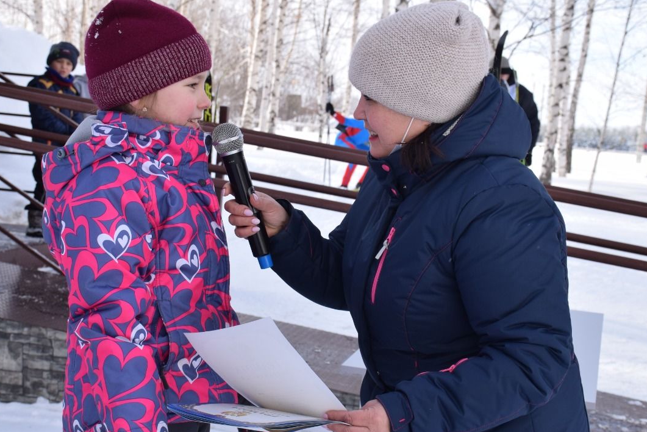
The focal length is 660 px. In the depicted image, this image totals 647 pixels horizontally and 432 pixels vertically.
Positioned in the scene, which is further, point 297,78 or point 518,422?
point 297,78

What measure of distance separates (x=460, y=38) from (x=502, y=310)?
0.51m

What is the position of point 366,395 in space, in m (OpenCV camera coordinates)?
(0.10, 0.41, 1.51)

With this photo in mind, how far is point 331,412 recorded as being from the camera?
1.10 m

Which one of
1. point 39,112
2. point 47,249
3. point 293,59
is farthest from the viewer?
point 293,59

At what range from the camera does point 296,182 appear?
3.44m

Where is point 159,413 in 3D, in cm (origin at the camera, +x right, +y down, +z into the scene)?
(-32, 38, 128)

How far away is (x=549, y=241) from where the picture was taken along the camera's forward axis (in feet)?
3.80

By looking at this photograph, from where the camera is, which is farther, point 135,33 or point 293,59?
point 293,59

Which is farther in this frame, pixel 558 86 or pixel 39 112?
pixel 558 86

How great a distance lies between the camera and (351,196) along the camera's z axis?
10.7 ft

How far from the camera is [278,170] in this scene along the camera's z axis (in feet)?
45.6

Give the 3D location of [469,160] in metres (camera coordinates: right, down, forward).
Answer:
(0.28, -0.11, 1.26)

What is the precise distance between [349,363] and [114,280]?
1.05 meters

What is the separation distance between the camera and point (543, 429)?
4.02 ft

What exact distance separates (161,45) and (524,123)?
2.62 ft

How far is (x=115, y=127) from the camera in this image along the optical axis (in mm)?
1392

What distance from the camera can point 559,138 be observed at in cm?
1874

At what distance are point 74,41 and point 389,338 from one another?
34.7m

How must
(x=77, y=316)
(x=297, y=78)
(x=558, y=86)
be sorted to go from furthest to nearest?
(x=297, y=78) → (x=558, y=86) → (x=77, y=316)

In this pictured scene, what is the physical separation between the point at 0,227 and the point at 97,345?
3089 mm

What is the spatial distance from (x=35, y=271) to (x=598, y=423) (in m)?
3.21

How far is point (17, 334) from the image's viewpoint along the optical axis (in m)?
3.09
